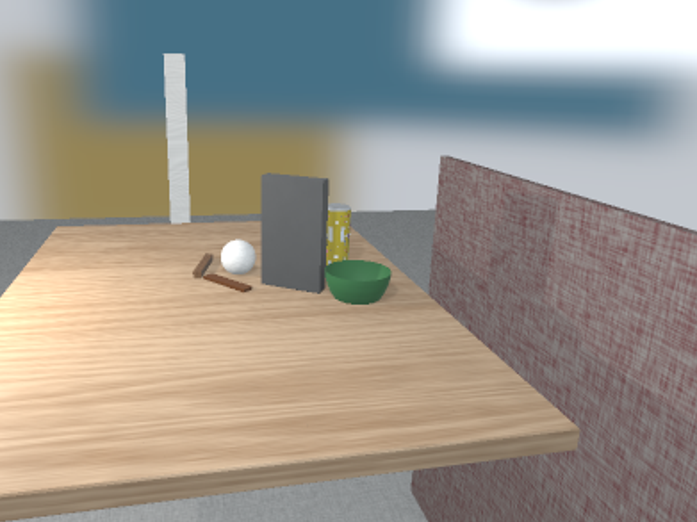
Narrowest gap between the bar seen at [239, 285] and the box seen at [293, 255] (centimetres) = 3.1
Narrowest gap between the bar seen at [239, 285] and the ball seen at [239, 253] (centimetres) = 1.8
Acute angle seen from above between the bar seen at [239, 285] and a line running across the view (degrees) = 34
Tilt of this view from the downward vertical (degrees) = 72
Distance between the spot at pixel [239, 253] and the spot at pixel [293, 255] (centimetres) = 11.3
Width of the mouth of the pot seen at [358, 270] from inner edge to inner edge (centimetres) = 11.3
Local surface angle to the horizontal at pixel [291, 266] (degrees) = 90
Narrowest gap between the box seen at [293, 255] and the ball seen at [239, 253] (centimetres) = 3.1
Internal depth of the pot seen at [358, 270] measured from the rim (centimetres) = 4.4
